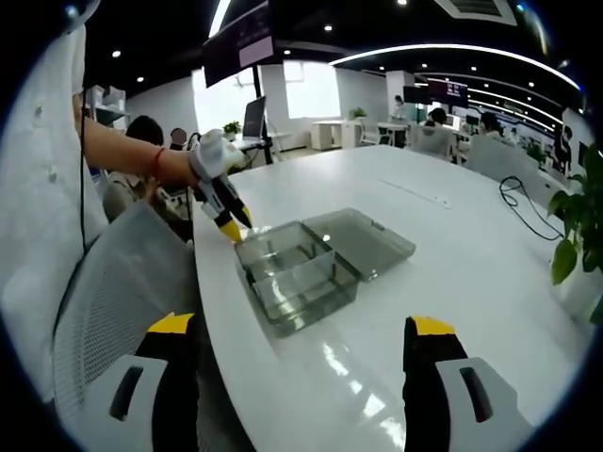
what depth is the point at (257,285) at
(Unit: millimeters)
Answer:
Around 217mm.
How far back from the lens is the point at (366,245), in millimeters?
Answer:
Its depth is about 298mm.
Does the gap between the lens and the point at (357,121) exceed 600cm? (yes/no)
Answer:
No.
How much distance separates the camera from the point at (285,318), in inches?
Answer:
Looks like 7.2in.
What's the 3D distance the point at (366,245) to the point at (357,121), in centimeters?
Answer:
Around 388.1cm.
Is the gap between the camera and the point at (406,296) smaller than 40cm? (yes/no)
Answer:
Yes.
